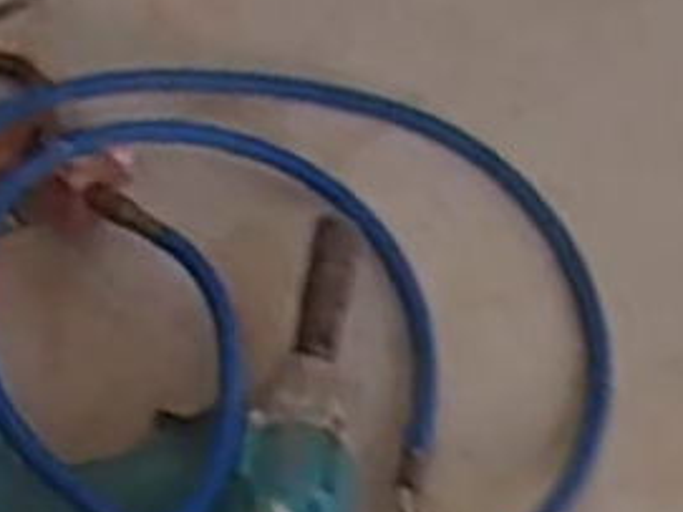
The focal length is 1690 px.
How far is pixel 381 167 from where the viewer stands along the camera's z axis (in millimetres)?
924

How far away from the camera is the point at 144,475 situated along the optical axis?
0.772 metres

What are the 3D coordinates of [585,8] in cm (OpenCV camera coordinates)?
(13.5, -13.7, 96.1)

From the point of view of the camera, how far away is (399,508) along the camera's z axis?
81.0cm

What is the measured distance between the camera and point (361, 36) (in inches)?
37.93

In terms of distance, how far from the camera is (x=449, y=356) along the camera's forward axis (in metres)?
0.858

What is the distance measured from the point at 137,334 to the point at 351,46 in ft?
0.664

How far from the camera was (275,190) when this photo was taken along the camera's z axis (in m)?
0.883

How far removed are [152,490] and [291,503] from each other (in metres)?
0.066

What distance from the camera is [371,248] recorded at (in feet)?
2.797

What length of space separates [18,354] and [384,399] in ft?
0.716

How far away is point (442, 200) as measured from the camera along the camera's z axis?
914 mm

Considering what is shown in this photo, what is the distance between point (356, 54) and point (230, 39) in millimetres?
72

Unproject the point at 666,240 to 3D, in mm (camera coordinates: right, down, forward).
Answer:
(167, -7, 897)

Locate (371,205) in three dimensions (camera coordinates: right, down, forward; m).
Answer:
(0.016, -0.027, 0.911)

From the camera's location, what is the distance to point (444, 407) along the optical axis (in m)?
0.833
